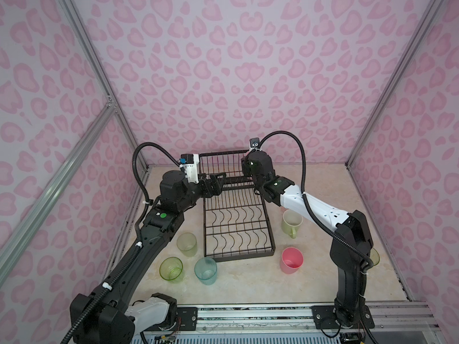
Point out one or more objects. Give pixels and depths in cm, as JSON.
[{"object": "aluminium frame diagonal bar", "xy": [108, 111], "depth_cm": 88.6}, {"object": "pink cup", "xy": [292, 259], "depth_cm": 85.9}]
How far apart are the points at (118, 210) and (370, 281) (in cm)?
112.4
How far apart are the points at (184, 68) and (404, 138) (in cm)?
94.6
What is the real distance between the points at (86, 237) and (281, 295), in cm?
76.5
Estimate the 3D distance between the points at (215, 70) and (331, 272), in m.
0.94
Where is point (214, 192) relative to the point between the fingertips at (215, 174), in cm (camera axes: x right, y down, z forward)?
0.6, 5.9, -7.5
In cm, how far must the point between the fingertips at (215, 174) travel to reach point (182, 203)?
18.6
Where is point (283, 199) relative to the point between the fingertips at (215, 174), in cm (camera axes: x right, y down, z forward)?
20.8, 7.6, -12.9
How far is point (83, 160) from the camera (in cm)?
73.6
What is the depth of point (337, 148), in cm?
118.9
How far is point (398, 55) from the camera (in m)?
0.83
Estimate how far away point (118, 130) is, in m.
1.02
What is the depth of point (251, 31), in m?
0.78
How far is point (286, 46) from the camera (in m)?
0.82
